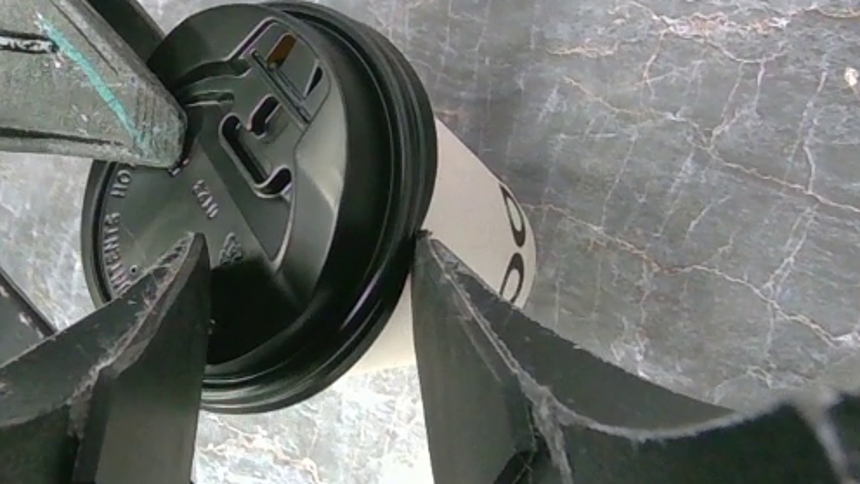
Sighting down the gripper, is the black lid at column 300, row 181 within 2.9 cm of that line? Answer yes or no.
Yes
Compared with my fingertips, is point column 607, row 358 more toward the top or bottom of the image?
Bottom
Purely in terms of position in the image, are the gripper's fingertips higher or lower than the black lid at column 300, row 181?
Lower
